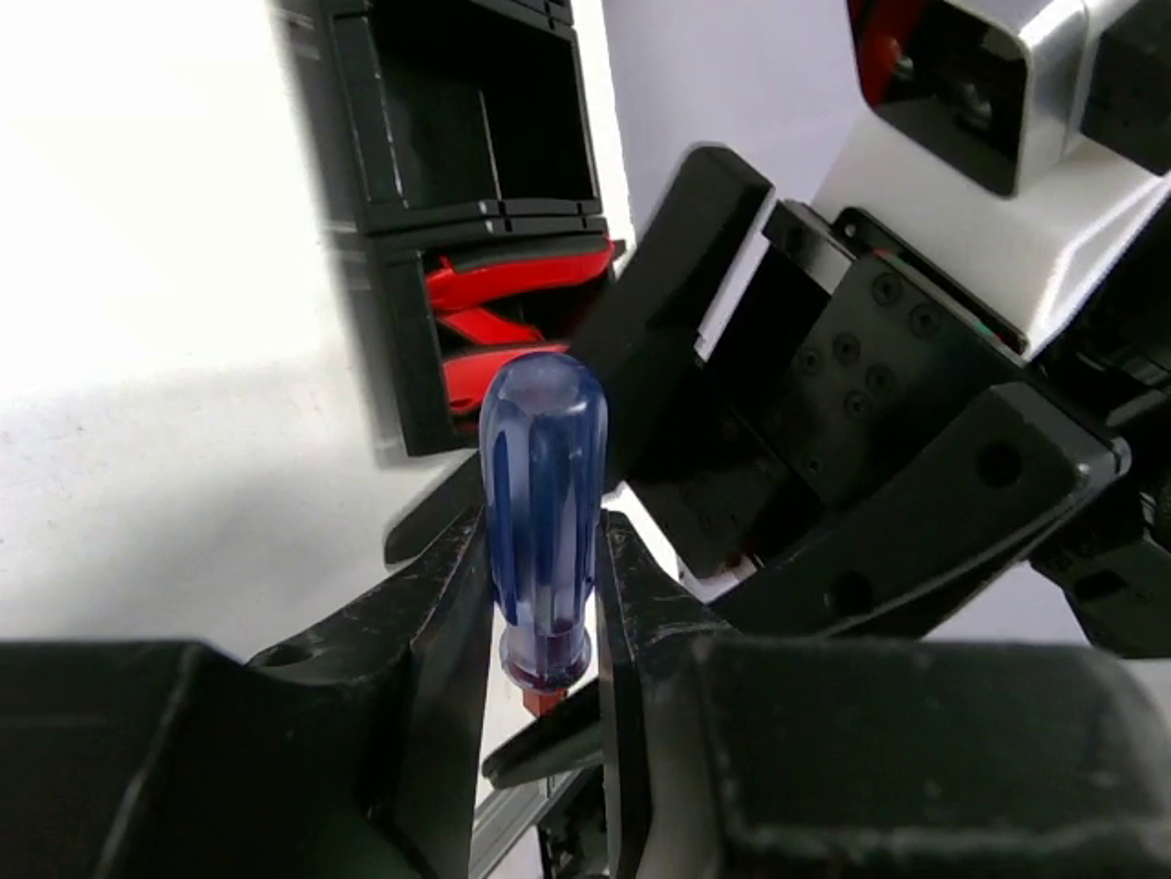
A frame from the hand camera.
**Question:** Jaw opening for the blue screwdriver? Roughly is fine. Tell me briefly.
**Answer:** Edge to edge, the blue screwdriver spans 0.02 metres.

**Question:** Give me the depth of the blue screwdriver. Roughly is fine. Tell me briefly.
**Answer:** The range from the camera to the blue screwdriver is 0.10 metres.

